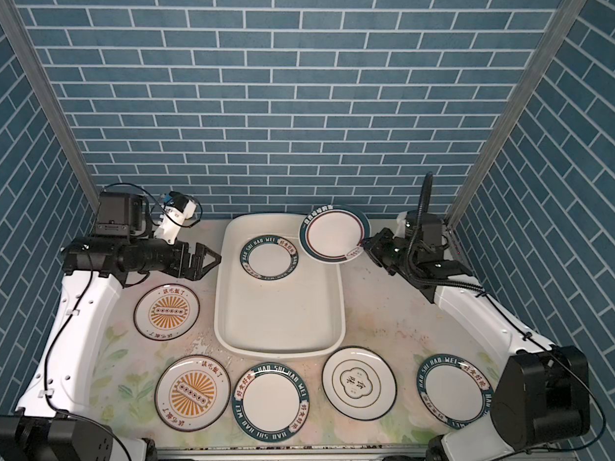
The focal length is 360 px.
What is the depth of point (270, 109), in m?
0.967
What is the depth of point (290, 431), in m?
0.803
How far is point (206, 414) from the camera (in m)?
0.832
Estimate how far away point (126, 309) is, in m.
1.001
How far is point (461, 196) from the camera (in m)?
1.186
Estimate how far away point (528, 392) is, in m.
0.440
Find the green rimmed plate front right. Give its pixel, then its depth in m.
(456, 392), 0.872 m
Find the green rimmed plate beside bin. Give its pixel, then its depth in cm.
(268, 257), 112.2 cm
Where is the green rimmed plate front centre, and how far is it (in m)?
(270, 402), 0.848 m
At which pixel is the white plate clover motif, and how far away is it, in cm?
(358, 383), 88.1 cm
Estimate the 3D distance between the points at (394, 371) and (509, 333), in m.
0.445
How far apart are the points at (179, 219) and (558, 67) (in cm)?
92.0
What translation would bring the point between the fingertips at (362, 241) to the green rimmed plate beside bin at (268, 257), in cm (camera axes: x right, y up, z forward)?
-22.8, -4.2, 23.7
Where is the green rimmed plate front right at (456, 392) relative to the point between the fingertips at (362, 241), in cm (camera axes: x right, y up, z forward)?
22.4, -36.4, -1.3
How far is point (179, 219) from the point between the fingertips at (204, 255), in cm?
10.9
